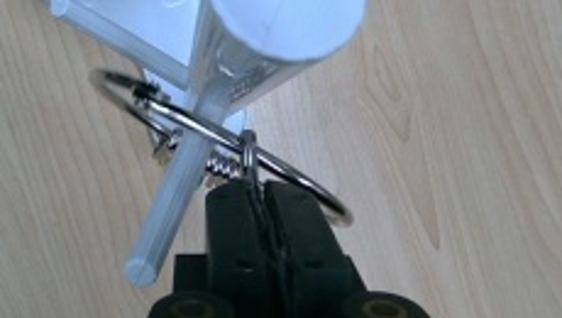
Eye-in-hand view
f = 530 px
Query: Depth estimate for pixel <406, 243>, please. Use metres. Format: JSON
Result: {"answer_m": 0.346}
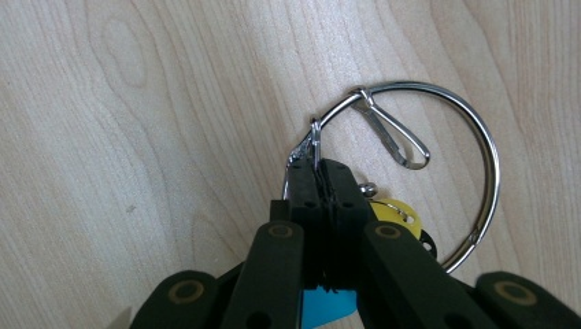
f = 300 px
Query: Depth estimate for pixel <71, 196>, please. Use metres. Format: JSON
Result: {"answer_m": 0.115}
